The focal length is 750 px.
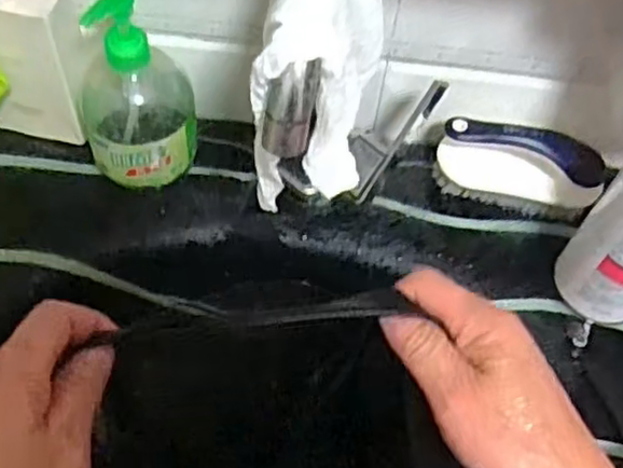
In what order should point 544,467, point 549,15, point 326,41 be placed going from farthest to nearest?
point 549,15 > point 326,41 > point 544,467

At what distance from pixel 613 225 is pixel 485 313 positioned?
0.198 meters

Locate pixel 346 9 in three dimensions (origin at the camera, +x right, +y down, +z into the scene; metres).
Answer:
(0.018, -0.117, 0.389)

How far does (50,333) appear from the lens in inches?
12.70

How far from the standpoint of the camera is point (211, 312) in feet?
1.891

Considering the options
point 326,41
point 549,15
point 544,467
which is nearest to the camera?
point 544,467

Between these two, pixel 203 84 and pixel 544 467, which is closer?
pixel 544 467

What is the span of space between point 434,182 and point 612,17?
0.185 meters

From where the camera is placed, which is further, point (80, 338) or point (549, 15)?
point (549, 15)

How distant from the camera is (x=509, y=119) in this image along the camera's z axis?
0.614 metres

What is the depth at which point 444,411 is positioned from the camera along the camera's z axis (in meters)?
0.331

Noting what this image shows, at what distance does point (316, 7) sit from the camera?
1.203 feet

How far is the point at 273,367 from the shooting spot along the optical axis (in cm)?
54.9

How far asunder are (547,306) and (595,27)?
20.9 centimetres

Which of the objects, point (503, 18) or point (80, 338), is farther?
point (503, 18)

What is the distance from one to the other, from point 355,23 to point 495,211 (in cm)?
27.3

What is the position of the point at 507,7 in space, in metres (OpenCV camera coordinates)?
(0.139, -0.161, 0.533)

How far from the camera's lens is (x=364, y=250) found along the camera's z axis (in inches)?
23.72

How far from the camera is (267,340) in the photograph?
55.4cm

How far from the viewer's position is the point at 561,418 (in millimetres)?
322

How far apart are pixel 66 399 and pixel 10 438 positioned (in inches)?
1.41

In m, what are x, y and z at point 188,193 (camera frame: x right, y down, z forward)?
(-0.101, -0.033, 0.609)

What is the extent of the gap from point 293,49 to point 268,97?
0.094ft
